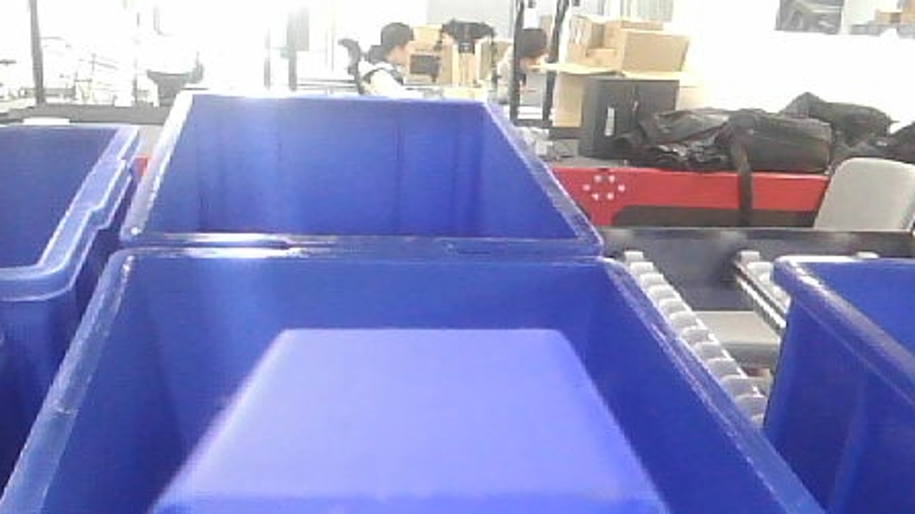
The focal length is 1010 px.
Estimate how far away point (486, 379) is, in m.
0.11
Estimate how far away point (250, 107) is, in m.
1.06
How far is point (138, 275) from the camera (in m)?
0.67
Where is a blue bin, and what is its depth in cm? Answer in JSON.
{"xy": [398, 177], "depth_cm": 110.4}
